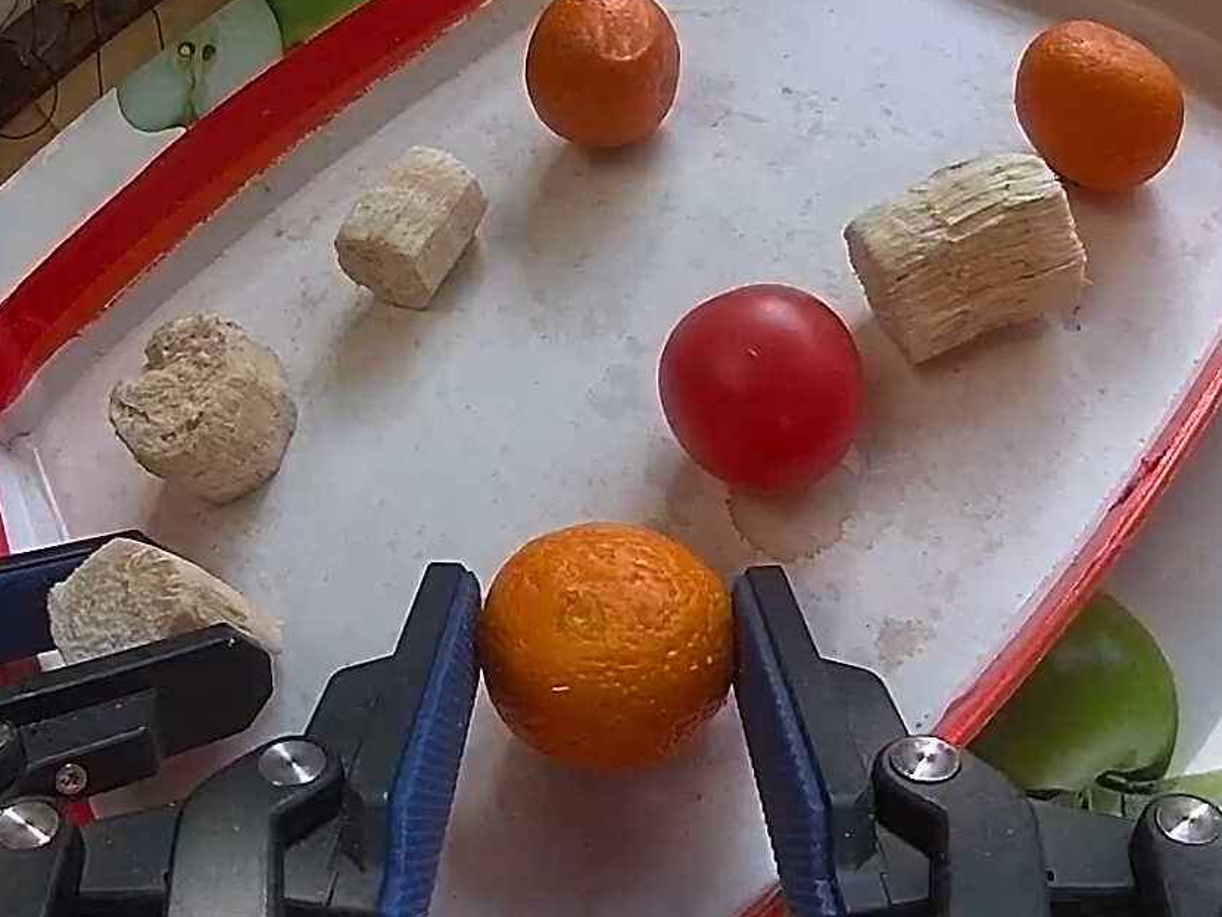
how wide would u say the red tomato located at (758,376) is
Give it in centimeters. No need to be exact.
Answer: I'd estimate 3 centimeters.
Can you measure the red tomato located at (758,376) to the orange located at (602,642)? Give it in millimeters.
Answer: They're about 46 millimeters apart.
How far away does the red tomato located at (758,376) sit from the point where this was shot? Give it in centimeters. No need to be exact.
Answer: Around 13 centimeters.
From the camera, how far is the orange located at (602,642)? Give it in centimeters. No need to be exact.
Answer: Close to 11 centimeters.
